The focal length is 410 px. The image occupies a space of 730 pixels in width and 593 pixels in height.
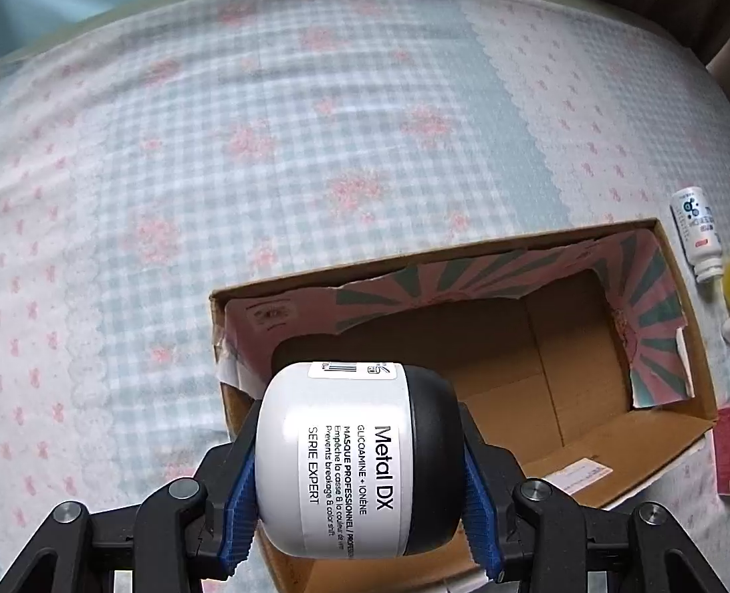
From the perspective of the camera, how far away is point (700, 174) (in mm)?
414

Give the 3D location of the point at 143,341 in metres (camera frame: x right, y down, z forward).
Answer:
(-0.170, 0.034, 0.283)

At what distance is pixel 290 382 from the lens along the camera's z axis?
0.095 m

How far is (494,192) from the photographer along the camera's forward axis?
355mm

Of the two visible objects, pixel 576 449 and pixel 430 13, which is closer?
pixel 576 449

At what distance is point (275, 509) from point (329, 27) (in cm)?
47.6

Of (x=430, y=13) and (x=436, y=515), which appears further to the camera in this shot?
(x=430, y=13)

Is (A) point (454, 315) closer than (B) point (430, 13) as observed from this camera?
Yes

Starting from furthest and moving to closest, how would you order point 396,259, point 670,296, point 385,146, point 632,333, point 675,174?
point 675,174 → point 385,146 → point 632,333 → point 670,296 → point 396,259

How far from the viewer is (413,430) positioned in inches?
3.40

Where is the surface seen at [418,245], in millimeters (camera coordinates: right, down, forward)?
(44, -41, 331)

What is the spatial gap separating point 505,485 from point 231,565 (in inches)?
2.30

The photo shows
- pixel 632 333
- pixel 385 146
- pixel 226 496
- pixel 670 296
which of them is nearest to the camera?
pixel 226 496

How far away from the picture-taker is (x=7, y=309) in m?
0.272

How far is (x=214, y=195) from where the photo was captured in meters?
0.324

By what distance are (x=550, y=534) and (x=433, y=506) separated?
29 mm

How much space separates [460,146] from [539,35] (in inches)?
10.85

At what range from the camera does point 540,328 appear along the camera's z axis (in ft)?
1.050

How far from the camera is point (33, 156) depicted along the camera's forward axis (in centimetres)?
31.6

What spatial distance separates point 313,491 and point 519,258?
0.695 ft

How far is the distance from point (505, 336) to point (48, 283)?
394mm

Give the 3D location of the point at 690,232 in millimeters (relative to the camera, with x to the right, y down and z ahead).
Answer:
(368, -75, 354)

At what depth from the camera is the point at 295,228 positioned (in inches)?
12.75
